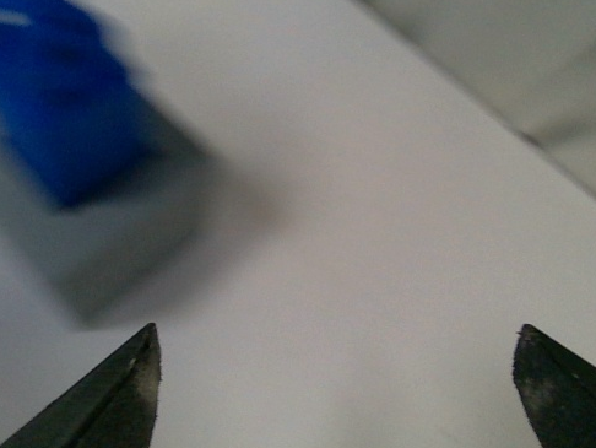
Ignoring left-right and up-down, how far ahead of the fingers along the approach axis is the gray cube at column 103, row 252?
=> 0.096 meters
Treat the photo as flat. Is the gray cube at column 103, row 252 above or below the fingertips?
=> above
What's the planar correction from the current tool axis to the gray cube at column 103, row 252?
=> left: 0.086 meters and down: 0.042 meters
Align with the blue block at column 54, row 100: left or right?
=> left
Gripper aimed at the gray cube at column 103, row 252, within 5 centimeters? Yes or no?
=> no
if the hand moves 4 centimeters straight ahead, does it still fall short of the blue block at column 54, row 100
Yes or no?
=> yes
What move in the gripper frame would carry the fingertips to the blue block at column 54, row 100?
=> left: 0.086 meters, up: 0.025 meters and forward: 0.086 meters
